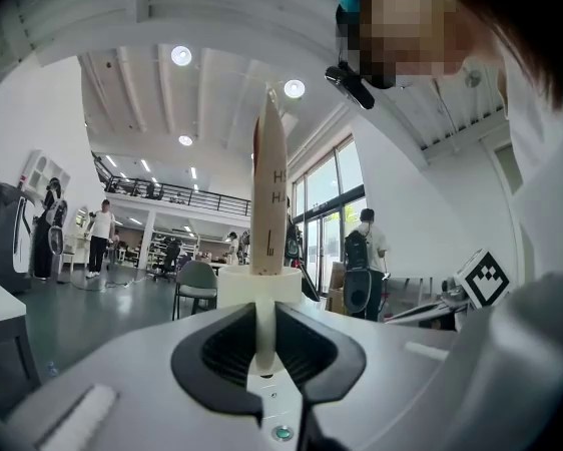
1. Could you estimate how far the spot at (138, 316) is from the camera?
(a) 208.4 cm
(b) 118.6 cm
b
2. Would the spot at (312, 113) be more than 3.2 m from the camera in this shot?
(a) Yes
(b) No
a
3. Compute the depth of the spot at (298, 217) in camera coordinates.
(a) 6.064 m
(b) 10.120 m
a
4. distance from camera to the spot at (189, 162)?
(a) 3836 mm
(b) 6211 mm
b
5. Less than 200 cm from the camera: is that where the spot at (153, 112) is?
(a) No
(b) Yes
a
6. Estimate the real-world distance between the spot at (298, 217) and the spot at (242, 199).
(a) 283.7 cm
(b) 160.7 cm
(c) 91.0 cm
a
